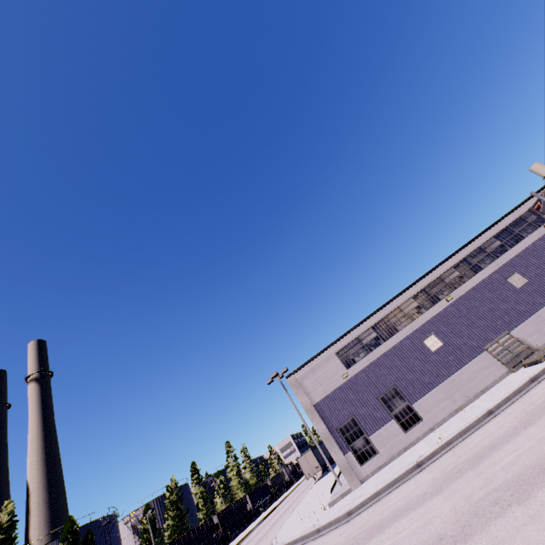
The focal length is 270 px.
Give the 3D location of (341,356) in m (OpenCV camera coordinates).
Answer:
(5.25, 6.35, 20.62)

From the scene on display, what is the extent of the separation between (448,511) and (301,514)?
19155 millimetres

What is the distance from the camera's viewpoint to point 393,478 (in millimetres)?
13211

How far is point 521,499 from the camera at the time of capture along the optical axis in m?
6.08

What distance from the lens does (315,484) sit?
34.5 meters

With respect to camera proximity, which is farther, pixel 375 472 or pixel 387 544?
pixel 375 472

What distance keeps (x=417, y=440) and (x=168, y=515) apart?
58.4m

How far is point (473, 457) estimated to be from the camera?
995cm

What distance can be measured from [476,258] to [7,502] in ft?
181

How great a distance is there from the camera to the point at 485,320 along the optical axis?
1859 centimetres

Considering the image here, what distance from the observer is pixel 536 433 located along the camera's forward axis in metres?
8.47

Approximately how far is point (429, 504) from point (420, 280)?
1537cm

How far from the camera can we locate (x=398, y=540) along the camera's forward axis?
8148mm

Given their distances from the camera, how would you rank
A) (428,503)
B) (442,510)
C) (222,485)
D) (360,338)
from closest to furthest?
1. (442,510)
2. (428,503)
3. (360,338)
4. (222,485)

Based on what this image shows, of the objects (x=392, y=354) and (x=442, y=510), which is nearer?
(x=442, y=510)

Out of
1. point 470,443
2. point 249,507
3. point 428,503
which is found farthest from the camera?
point 249,507

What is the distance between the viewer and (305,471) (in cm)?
3744

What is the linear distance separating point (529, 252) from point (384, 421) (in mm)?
15877

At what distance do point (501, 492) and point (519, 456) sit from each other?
5.54ft

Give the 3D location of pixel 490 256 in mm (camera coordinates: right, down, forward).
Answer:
(16293, -1180, 20406)

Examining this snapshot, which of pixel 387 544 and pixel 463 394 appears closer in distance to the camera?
pixel 387 544

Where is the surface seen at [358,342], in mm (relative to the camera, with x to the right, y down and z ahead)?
(6557, 5329, 20672)

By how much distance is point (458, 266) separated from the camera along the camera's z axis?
20812 millimetres
